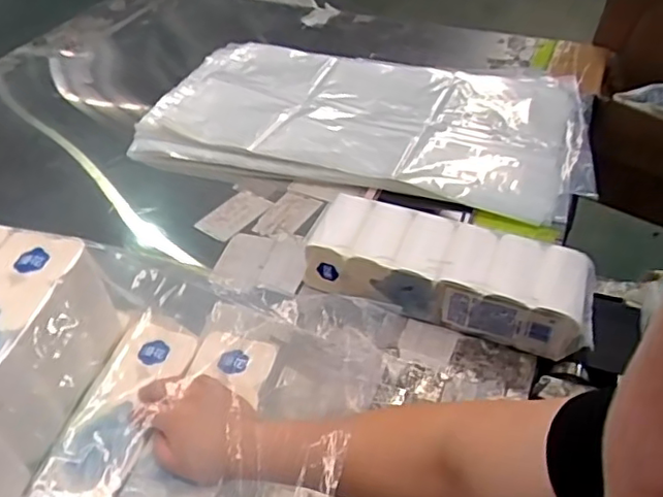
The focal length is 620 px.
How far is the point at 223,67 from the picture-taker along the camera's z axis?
1.41m

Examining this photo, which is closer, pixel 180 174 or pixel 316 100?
pixel 180 174

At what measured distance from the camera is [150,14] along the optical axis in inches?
70.51

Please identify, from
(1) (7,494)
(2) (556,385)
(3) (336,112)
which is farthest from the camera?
(3) (336,112)

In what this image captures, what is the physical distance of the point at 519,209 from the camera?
1058 millimetres

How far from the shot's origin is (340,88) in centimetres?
135.2

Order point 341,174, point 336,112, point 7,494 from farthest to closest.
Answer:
point 336,112, point 341,174, point 7,494

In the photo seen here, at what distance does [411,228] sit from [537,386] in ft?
0.90

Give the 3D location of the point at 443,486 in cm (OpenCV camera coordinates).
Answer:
(8.2, 17.4, 45.4)

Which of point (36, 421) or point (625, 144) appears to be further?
point (625, 144)

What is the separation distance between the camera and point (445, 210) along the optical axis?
1.06 metres

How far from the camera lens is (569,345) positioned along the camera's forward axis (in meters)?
0.79

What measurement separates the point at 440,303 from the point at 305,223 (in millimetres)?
297

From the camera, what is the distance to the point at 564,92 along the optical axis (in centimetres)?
134.4

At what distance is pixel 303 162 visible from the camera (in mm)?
1149

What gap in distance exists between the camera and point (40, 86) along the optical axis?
4.922 feet

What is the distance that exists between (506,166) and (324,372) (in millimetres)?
549

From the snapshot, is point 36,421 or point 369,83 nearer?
point 36,421

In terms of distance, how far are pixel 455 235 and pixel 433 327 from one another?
13.5 centimetres

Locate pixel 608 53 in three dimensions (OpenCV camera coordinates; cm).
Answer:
(66.4, -46.9, 148.6)

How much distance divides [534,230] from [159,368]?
63.6 centimetres

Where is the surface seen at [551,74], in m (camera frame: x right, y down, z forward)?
(0.504, -0.398, 1.418)

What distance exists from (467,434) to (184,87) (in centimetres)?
110.8
